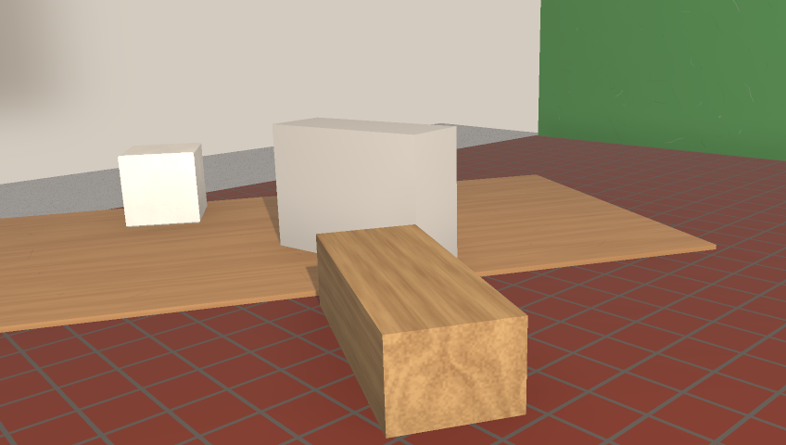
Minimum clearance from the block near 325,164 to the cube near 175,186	0.094 metres
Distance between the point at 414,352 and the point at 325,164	0.209 metres
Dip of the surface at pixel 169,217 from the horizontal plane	90 degrees
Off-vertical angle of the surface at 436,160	0 degrees
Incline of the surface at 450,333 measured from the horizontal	90 degrees
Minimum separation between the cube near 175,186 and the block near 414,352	0.198 metres
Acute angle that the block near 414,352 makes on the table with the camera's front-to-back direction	15 degrees
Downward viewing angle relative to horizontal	14 degrees
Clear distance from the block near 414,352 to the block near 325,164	0.022 metres
